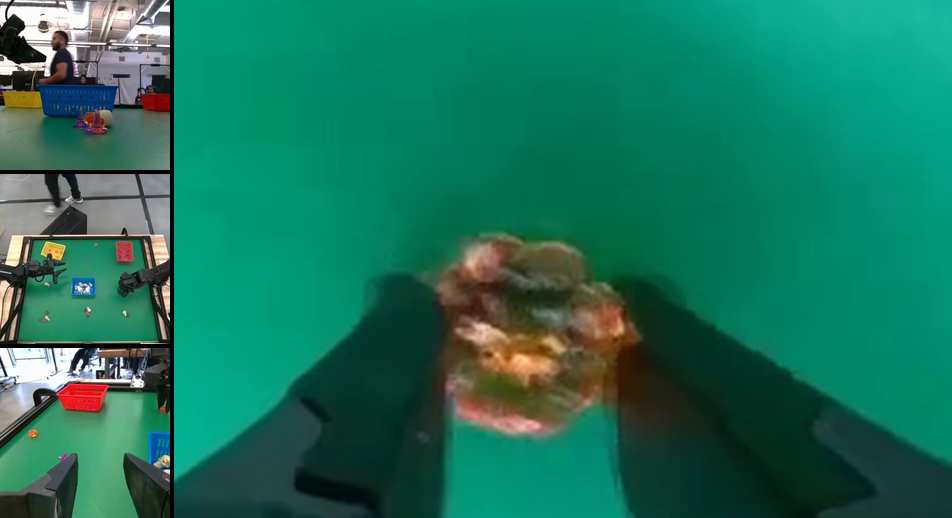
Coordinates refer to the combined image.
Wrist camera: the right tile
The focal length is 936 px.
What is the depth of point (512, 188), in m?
0.099
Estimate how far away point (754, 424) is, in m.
0.069
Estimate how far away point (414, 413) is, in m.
0.073
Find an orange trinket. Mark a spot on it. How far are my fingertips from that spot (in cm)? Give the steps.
Where the fingertips would meet: at (527, 317), depth ≈ 10.9 cm
Orange trinket: at (521, 329), depth ≈ 9.8 cm
Forward = object depth − fingertip depth = 9.8 − 10.9 = -1.1 cm
Right of the fingertips ≈ -0.2 cm
Down from the fingertips ≈ -0.1 cm
Total distance = √(forward² + right² + down²) = √((-1.1)² + (-0.2)² + (-0.1)²) = 1.1 cm
